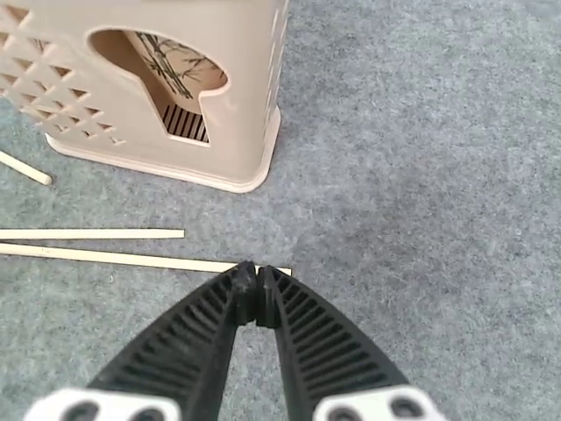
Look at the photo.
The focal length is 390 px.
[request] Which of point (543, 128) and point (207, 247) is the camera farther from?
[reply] Point (543, 128).
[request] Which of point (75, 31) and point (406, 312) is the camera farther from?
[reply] Point (406, 312).
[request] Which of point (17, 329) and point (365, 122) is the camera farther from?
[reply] Point (365, 122).
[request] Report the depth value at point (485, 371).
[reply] ~23.0 centimetres.
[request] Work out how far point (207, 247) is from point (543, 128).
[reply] ~24.9 centimetres.
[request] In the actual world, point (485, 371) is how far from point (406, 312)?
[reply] ~5.5 centimetres.
